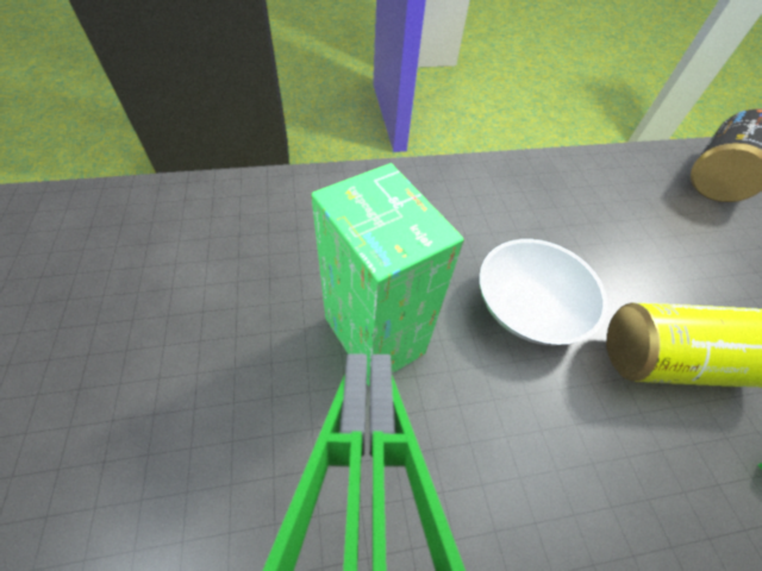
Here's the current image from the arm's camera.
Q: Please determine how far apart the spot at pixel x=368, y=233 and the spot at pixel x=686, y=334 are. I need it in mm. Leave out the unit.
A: 263
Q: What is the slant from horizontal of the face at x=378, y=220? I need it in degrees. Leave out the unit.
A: 0
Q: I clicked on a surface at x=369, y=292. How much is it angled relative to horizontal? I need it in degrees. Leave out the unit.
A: 90
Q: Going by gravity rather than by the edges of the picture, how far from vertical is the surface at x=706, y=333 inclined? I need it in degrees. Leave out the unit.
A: 77
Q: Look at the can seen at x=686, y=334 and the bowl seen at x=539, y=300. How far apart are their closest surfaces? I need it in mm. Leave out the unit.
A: 8
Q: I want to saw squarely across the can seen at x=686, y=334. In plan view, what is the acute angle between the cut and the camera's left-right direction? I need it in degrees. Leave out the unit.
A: 87
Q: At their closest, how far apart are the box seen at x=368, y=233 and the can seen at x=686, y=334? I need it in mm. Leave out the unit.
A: 165
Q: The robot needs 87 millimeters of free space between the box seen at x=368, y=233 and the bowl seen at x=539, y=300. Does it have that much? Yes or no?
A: no
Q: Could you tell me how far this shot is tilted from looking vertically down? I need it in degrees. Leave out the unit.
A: 35
